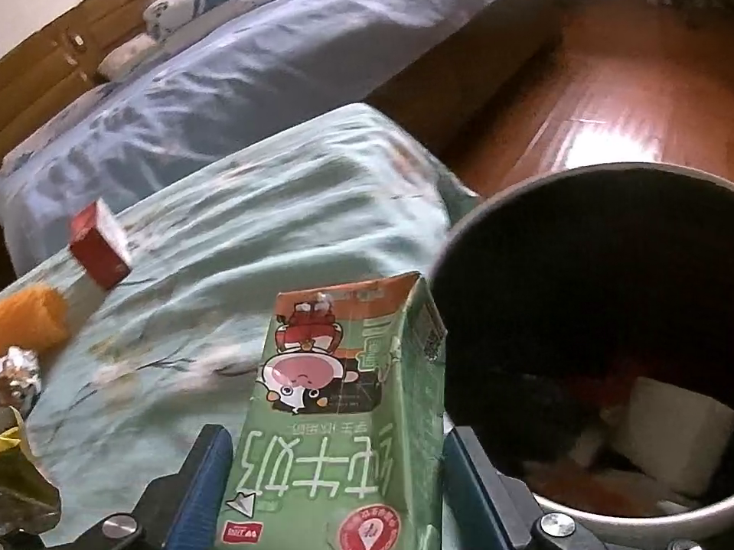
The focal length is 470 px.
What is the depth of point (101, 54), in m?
2.124
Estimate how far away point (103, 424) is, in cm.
23.1
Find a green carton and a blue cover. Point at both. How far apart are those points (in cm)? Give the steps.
Green carton: pixel (334, 501), depth ≈ 9.6 cm
Blue cover: pixel (313, 52), depth ≈ 72.1 cm
Gap across the image ≈ 48.9 cm
Depth gap = 72.1 − 9.6 = 62.5 cm
Total distance = √(gap across the image² + depth gap²) = √(48.9² + 62.5²) = 79.4 cm
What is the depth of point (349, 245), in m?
0.231
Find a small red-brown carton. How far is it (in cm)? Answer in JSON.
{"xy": [96, 235], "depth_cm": 32.0}
